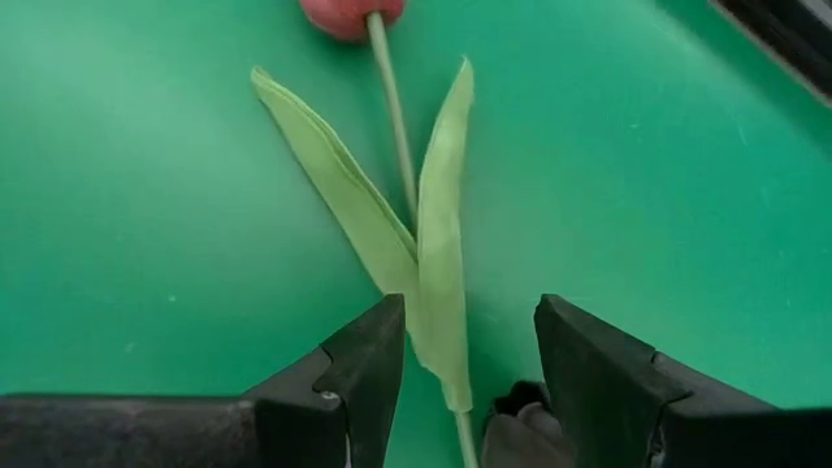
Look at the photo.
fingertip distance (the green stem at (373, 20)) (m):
0.085
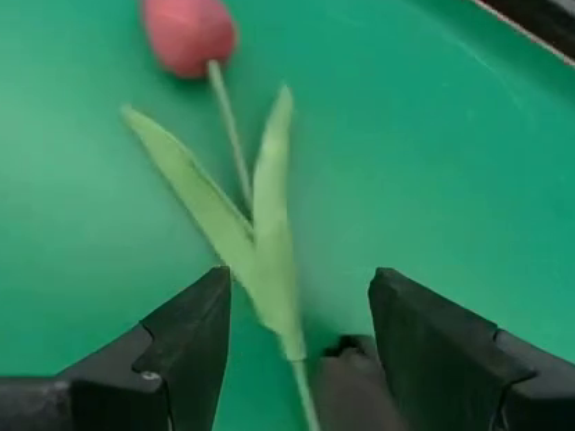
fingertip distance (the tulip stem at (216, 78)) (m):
0.099
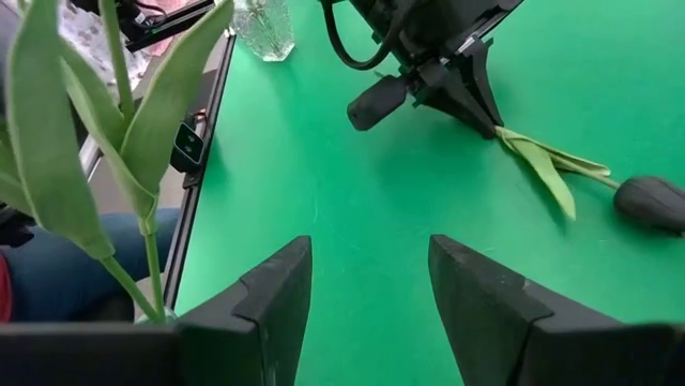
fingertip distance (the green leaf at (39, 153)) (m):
0.104
